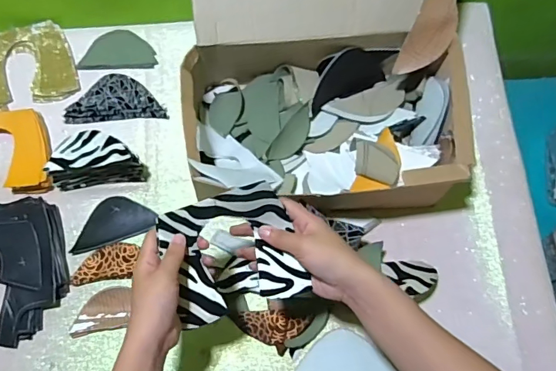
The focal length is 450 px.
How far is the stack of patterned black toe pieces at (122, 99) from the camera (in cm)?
67.1
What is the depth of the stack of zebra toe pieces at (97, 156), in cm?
61.3
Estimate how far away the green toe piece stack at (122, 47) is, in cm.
69.7
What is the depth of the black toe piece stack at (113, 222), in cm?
62.8
